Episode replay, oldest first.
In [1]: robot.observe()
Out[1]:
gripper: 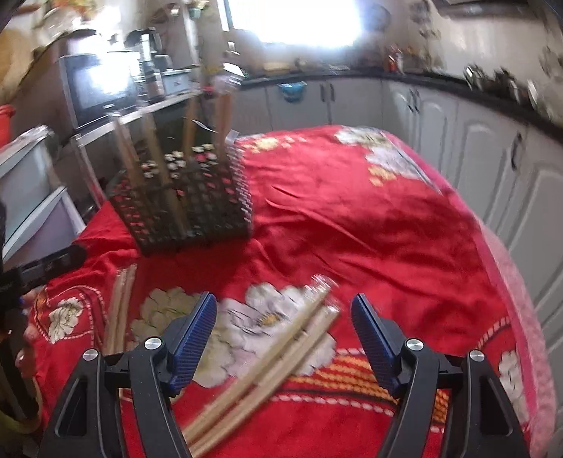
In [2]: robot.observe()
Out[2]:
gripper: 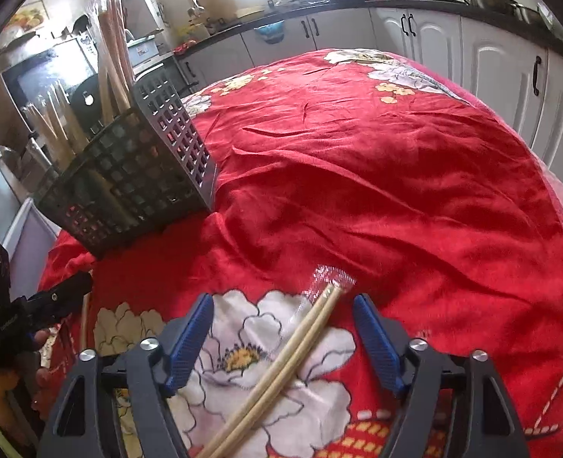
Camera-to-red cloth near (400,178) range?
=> It's roughly 0.135 metres from the lens.
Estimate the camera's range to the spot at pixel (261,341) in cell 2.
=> Estimated at 0.110 metres.
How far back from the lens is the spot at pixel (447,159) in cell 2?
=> 0.127 metres from the camera.
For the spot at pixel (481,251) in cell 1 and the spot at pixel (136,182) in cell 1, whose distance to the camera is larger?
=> I'd go with the spot at pixel (136,182) in cell 1.
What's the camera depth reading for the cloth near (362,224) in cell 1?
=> 0.260 metres, roughly.
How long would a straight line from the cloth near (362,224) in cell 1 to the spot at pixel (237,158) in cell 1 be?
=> It comes to 0.167 metres.
